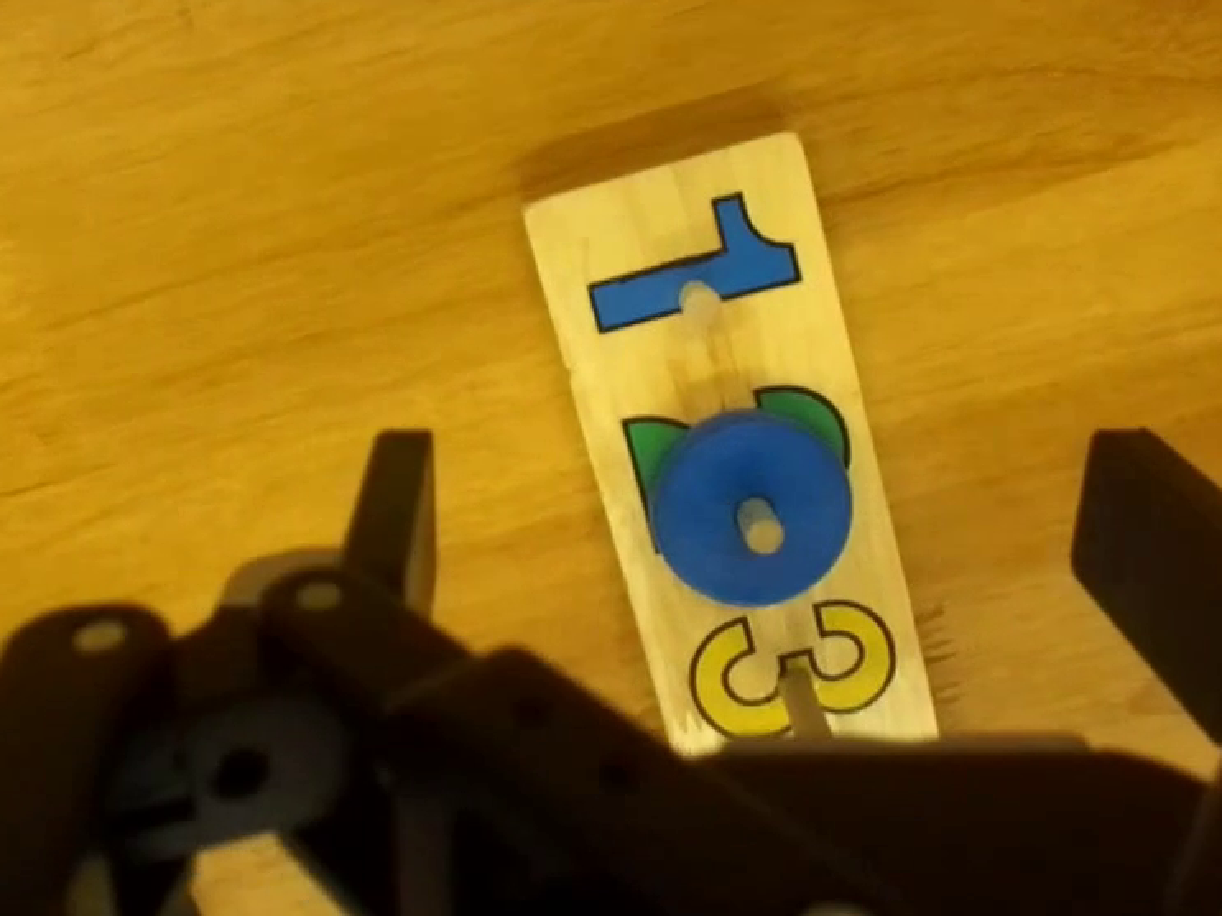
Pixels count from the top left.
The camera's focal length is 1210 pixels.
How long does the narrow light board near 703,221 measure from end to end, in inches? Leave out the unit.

4

